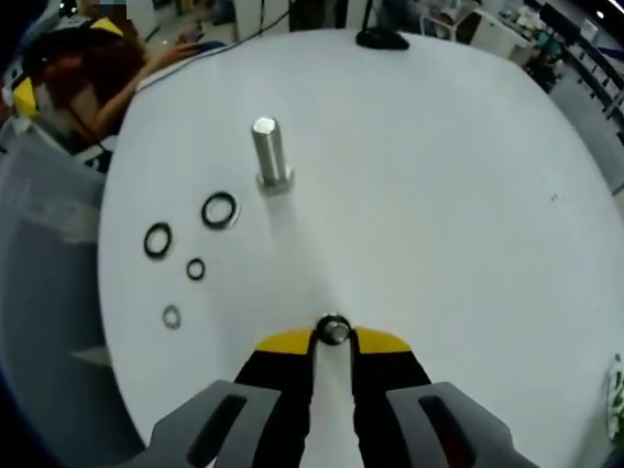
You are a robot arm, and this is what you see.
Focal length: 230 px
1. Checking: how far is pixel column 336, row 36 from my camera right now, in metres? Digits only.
0.332
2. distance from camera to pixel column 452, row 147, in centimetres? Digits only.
22.4
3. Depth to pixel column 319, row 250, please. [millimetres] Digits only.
178
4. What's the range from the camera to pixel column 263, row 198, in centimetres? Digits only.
19.4
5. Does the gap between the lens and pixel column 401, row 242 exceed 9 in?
no
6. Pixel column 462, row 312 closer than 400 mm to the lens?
yes
